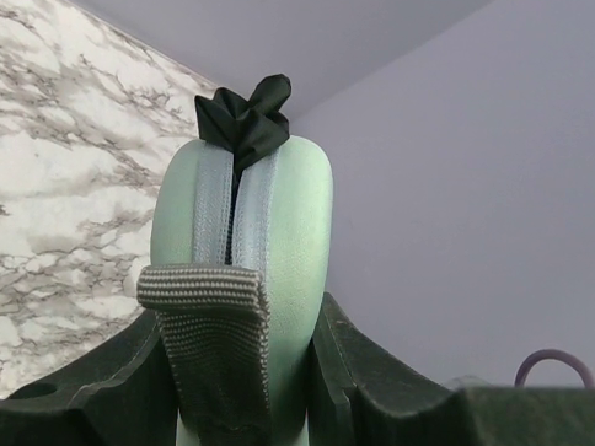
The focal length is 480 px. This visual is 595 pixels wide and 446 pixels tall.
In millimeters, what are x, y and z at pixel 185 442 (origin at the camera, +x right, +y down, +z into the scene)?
(-28, 56, 118)

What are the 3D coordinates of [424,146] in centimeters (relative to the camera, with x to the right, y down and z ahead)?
(22.4, -13.4, 87.0)

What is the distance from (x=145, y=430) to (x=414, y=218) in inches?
31.85

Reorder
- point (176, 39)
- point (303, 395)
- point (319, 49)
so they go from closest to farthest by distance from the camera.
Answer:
point (303, 395), point (176, 39), point (319, 49)

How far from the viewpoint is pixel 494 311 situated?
75.6 cm

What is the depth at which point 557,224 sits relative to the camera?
73.2 centimetres

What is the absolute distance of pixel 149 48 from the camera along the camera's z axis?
0.737m

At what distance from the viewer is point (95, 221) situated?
0.529 meters

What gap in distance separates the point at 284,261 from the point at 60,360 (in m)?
0.417

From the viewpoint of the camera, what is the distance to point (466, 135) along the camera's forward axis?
2.729 ft

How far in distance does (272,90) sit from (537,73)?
2.597 feet

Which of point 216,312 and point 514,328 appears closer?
point 216,312

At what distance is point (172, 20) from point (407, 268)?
552 millimetres

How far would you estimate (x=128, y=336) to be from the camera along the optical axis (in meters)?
0.100

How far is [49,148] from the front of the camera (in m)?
0.517

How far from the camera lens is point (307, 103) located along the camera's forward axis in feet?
3.278

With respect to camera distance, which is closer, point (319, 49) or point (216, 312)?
point (216, 312)

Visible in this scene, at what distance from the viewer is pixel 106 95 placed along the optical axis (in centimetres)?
62.2

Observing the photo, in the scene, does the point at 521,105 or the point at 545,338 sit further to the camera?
the point at 521,105

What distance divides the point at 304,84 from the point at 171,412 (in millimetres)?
889

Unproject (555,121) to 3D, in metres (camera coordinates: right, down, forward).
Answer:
(0.394, -0.156, 0.760)

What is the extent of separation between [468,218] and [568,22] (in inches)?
13.14

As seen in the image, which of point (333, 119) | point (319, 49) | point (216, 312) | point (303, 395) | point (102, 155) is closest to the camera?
point (216, 312)
